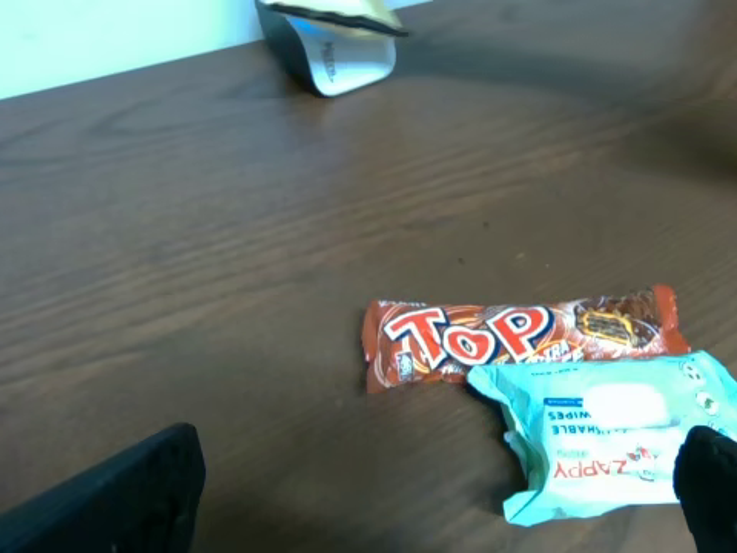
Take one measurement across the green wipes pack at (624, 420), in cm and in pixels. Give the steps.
Physical size ≈ 5.9 cm
Endpoints: (616, 362), (636, 503)
Apparent size = √((636 − 616)² + (503 − 362)²) = 142 px
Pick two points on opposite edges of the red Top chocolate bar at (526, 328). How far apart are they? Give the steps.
Physical size ≈ 17.1 cm
Endpoints: (364, 348), (677, 311)
Apparent size = √((677 − 364)² + (348 − 311)²) = 315 px
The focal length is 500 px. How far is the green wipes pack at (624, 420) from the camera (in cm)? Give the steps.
Distance from the camera = focal length × physical size / apparent size = 500 × 5.9 / 142 = 20.8 cm
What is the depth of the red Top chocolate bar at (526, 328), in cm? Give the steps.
Distance from the camera = focal length × physical size / apparent size = 500 × 17.1 / 315 = 27.1 cm
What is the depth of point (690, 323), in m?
0.287
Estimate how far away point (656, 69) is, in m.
0.500
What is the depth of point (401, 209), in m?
0.347
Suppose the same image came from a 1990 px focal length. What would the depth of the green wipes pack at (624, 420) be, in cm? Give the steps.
Distance from the camera = focal length × physical size / apparent size = 1990 × 5.9 / 142 = 82.7 cm
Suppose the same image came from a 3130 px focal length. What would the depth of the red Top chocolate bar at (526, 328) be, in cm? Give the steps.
Distance from the camera = focal length × physical size / apparent size = 3130 × 17.1 / 315 = 169.9 cm
